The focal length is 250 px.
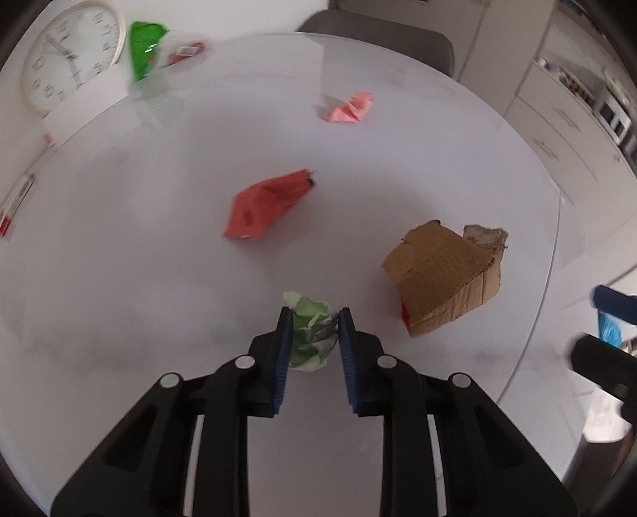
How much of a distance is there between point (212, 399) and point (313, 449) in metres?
0.09

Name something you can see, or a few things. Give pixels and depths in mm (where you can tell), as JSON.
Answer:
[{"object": "white wall clock", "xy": [67, 55]}, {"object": "crumpled green-and-white wrapper", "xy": [308, 334], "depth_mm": 116}, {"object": "green bag", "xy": [145, 47]}, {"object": "crumpled red packet", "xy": [266, 207], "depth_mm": 144}, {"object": "round white table", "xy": [119, 278], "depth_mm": 149}, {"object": "crumpled pink paper", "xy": [350, 107], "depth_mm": 224}]

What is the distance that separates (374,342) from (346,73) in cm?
40.4

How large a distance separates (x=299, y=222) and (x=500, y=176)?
264 mm

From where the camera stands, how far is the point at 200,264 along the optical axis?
6.26 inches

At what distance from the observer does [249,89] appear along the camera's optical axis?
0.889ft

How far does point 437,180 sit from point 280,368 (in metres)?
0.22

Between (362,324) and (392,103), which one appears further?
(392,103)

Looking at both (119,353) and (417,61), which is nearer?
(119,353)

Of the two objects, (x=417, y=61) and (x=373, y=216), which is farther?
(x=417, y=61)

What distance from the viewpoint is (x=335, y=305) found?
15.3 cm

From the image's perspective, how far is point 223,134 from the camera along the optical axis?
0.728 ft

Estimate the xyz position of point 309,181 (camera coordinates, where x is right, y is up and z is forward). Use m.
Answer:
(-0.002, 0.051, 0.155)

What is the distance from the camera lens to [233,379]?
0.07m

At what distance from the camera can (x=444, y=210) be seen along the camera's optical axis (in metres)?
0.19

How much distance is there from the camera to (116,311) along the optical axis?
0.14m

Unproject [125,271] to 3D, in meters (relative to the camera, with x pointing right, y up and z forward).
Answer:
(-0.148, -0.010, 0.152)

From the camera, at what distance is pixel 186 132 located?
226 mm
